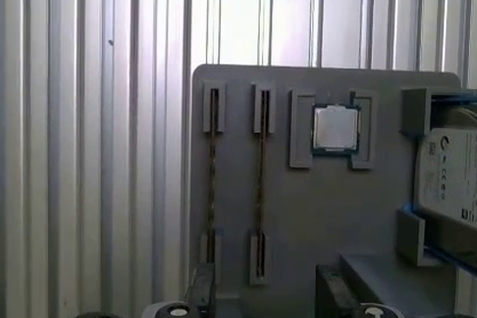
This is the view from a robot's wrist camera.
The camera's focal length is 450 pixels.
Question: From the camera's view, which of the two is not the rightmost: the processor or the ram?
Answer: the ram

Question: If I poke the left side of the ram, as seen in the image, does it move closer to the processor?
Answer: yes

